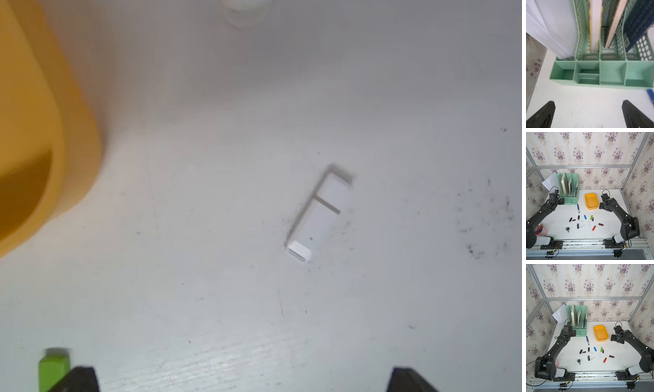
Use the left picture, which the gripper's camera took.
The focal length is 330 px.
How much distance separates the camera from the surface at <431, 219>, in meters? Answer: 0.220 m
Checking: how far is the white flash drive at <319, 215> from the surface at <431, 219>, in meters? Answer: 0.071 m
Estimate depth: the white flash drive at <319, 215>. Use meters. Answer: 0.216 m
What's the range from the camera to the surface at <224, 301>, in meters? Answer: 0.217 m
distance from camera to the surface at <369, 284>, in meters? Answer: 0.222 m
